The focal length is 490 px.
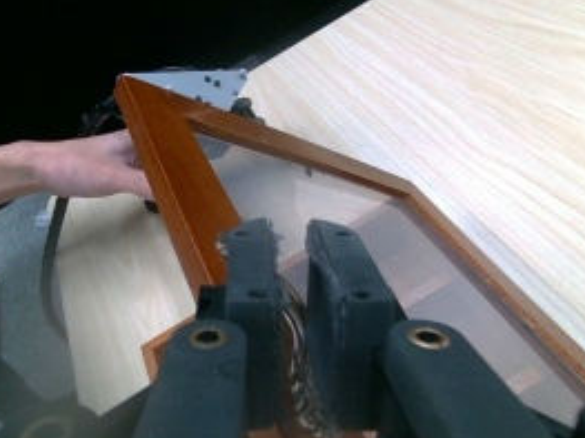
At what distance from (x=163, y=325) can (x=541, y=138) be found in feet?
1.062

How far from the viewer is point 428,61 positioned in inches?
18.77

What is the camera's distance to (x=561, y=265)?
1.045 ft

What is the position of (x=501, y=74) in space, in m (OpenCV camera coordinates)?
(0.178, -0.124, 0.435)

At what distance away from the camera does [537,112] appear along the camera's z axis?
0.398 m

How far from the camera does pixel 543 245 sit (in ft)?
1.083

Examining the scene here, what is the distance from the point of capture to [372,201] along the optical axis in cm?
32.5

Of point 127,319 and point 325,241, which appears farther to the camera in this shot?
point 127,319

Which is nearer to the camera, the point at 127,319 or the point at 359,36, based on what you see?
the point at 127,319

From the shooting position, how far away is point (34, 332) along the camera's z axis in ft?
4.488

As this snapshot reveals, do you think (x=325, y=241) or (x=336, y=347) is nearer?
(x=336, y=347)

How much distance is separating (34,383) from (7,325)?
0.883ft

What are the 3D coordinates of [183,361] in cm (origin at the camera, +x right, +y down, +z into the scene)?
(-1.5, 2.0, 6.5)

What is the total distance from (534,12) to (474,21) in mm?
50

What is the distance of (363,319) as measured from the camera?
8.0 cm

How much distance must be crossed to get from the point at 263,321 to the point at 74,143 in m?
0.348

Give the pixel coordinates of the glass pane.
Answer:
(332, 216)

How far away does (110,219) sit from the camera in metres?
0.478
